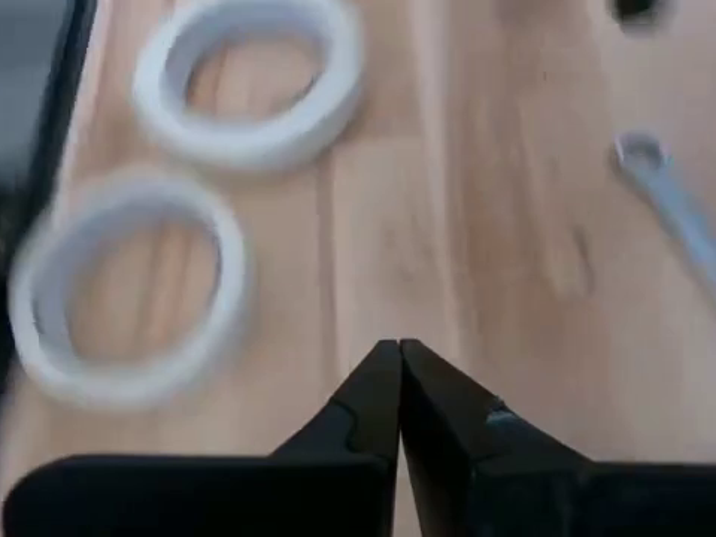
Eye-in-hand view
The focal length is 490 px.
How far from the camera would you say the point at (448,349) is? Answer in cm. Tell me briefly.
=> The distance between the lens and the point at (448,349) is 18.8 cm.
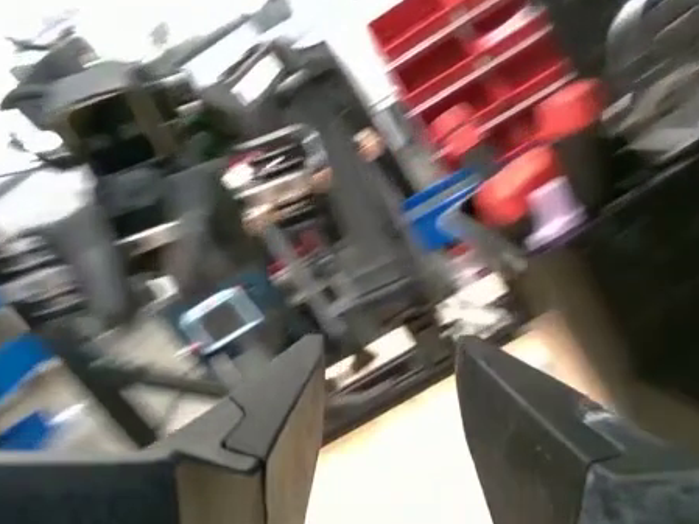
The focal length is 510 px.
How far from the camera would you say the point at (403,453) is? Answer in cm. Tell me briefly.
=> The distance between the lens and the point at (403,453) is 52.1 cm.
